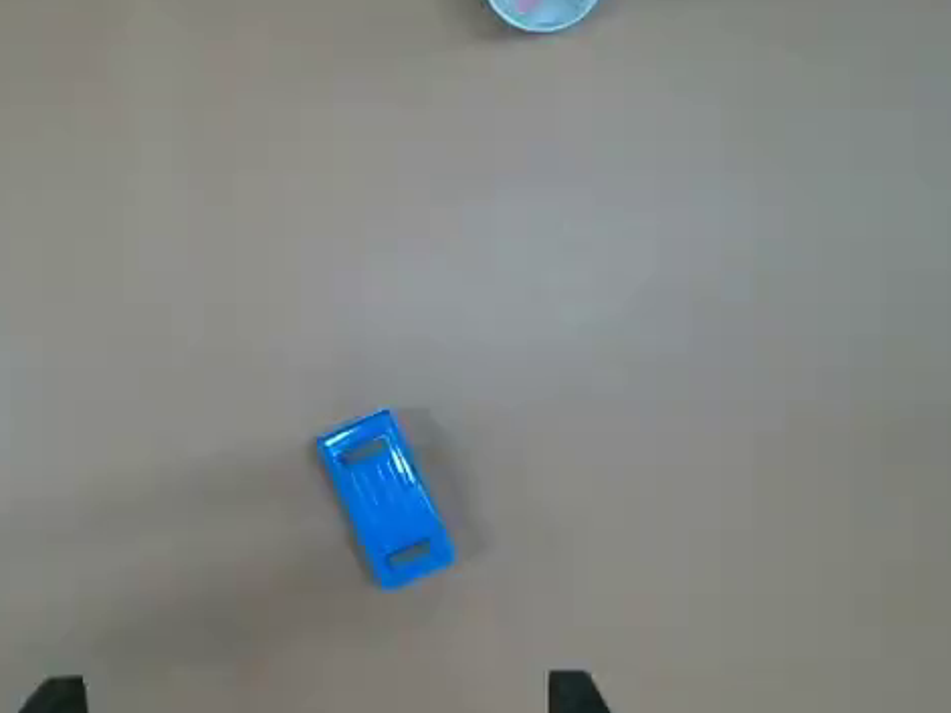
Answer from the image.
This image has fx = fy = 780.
[request] Please find the distance between the blue eraser at (x=368, y=459) and the gripper's fingertips. I need it in mm. A rough figure will do.
[reply] 344 mm
